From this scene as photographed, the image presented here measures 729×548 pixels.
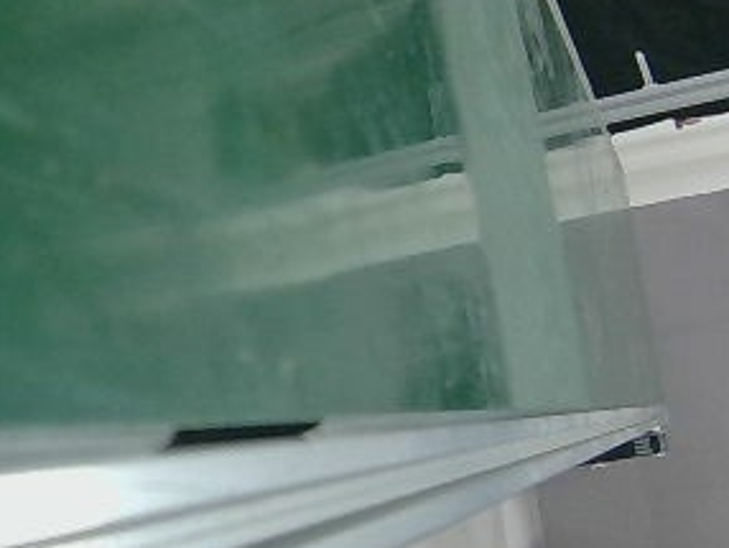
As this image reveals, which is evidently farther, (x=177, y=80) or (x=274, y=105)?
(x=274, y=105)

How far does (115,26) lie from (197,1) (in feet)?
0.089

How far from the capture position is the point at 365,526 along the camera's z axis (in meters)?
0.168

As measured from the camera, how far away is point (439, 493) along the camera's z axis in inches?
8.54

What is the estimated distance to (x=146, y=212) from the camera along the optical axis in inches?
4.64

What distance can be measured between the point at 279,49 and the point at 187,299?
2.51 inches

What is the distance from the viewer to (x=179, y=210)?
126mm

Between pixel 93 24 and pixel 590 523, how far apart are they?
1.568 m

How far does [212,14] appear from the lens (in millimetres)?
149

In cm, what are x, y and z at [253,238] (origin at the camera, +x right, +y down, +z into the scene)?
(-1.4, -0.5, 14.8)

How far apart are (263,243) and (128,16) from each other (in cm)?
3.8

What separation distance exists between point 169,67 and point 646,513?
1545mm

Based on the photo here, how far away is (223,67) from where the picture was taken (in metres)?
0.149

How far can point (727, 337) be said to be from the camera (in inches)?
62.32

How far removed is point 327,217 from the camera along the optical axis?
183 mm

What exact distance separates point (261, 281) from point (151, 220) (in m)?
0.031

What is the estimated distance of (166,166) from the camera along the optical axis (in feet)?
0.408

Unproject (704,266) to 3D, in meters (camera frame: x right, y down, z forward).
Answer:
(0.436, -0.009, 1.599)

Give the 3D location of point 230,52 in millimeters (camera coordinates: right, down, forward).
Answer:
(-17, -29, 153)
